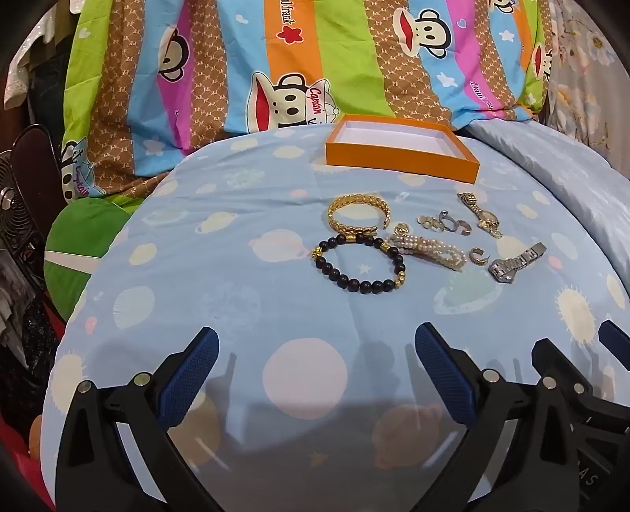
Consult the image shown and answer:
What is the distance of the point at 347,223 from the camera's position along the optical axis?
216mm

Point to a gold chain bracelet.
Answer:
(358, 214)

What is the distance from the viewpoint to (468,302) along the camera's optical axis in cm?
14.5

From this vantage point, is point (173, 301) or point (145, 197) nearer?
point (173, 301)

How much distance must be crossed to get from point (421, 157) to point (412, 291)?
195 mm

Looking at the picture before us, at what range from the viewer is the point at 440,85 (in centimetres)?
47.1

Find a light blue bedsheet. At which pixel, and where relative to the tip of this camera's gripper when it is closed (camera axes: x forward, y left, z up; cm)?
(236, 275), offset (5.0, 6.1, 1.9)

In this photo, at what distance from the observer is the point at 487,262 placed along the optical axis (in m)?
0.168

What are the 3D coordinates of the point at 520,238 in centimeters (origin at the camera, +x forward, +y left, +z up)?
(18.6, -21.7, 1.9)

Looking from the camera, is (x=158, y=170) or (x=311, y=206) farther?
(x=158, y=170)

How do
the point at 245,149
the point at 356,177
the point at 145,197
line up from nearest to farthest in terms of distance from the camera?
the point at 356,177
the point at 245,149
the point at 145,197

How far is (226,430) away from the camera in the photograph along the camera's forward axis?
10.0 centimetres

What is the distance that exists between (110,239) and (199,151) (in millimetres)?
259

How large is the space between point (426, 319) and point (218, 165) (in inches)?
13.86

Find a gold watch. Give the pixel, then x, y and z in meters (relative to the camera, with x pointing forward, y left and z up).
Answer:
(478, 214), at (0.213, -0.174, 0.043)

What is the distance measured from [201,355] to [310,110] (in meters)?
0.539

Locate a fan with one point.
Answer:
[15, 208]

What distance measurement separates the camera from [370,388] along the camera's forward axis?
115 mm

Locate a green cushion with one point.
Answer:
(79, 244)

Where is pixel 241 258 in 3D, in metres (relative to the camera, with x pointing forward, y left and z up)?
(0.194, 0.061, -0.002)

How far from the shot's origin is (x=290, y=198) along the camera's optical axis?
253 millimetres

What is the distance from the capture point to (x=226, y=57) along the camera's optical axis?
43.4 cm

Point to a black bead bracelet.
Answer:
(358, 261)
